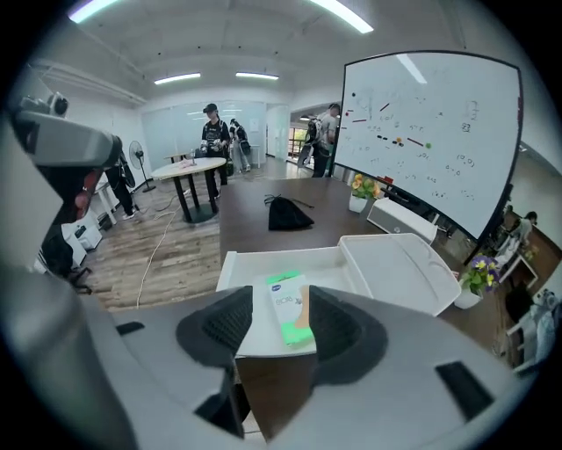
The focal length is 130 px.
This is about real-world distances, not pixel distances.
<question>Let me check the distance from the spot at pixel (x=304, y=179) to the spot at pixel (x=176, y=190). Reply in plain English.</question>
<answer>1.5 meters or so.</answer>
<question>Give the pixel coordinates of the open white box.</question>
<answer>(x=262, y=263)</answer>
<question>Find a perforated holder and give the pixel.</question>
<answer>No perforated holder in view, so I can't say.</answer>
